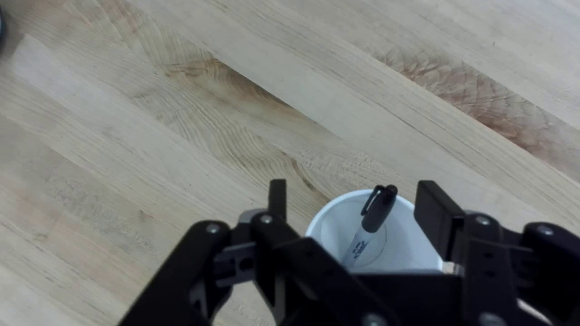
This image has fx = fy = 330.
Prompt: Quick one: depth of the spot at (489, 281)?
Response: It's roughly 8.3 centimetres from the lens.

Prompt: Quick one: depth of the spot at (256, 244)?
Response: Close to 11.3 centimetres.

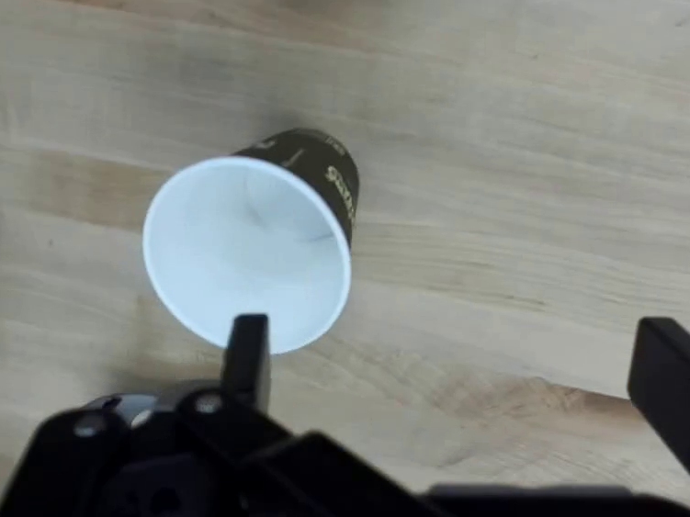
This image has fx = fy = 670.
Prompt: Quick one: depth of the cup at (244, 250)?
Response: It's roughly 35.0 centimetres from the lens.

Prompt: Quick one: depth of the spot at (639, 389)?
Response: Close to 15.4 centimetres.

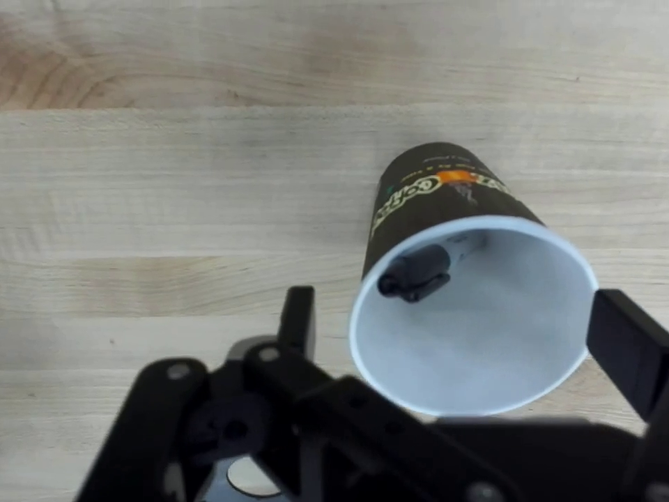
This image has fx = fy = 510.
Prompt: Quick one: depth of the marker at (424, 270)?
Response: It's roughly 16.8 centimetres from the lens.

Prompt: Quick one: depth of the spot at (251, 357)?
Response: Close to 11.4 centimetres.

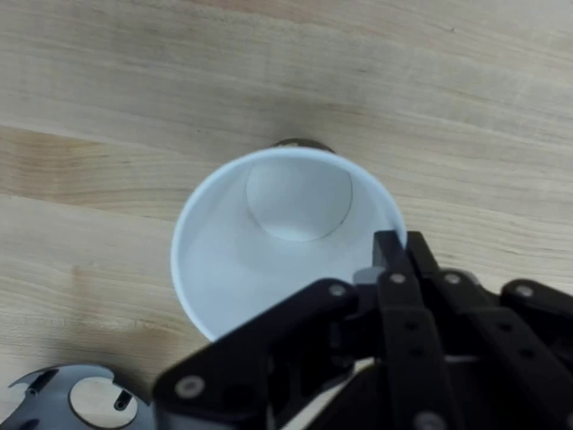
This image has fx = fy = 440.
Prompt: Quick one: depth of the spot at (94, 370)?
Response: It's roughly 31.3 centimetres from the lens.

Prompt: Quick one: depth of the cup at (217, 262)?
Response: Close to 19.8 centimetres.

